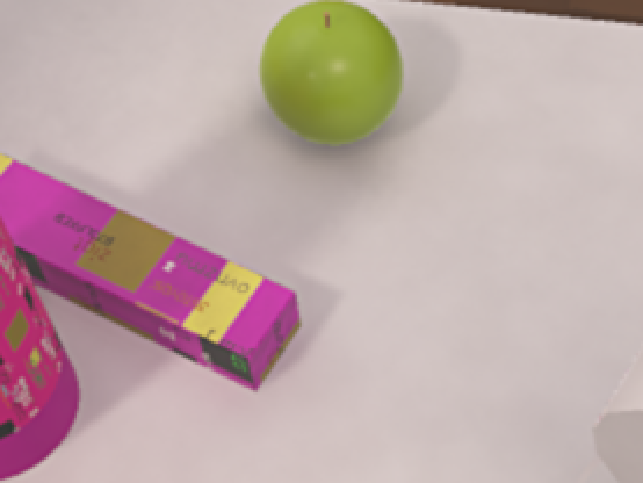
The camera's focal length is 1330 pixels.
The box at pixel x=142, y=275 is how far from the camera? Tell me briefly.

70.1 cm.

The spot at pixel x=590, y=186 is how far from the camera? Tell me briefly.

75.9 cm.

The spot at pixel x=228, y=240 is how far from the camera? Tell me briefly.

75.4 cm.

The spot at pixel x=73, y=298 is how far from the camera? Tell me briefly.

73.1 cm.

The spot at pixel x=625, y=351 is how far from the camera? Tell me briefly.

69.8 cm.

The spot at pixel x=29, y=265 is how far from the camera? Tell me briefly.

72.7 cm.

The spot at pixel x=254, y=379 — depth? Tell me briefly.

The camera is 68.9 cm from the spot at pixel x=254, y=379.

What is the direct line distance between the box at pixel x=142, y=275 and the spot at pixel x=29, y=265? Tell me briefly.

About 6.6 cm.

